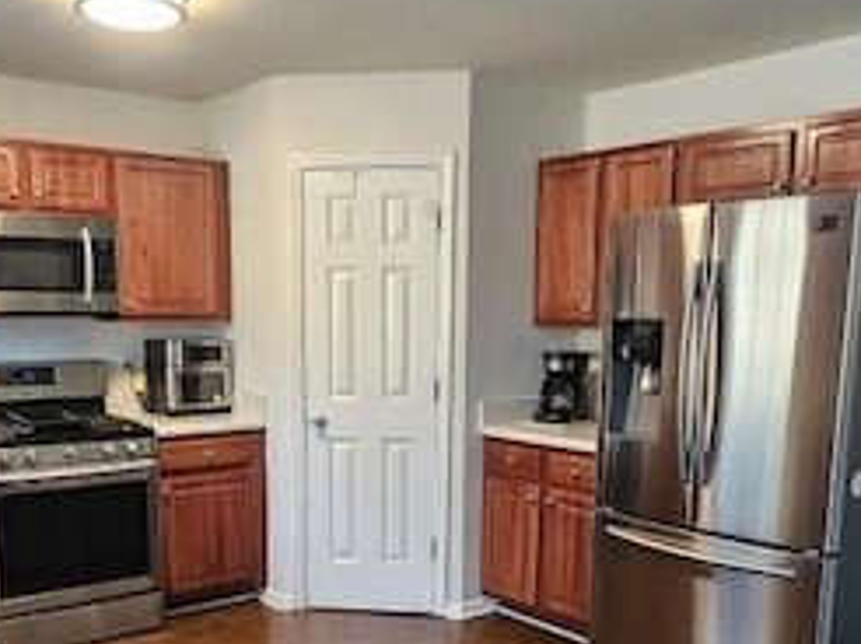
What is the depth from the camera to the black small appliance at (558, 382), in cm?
435.2
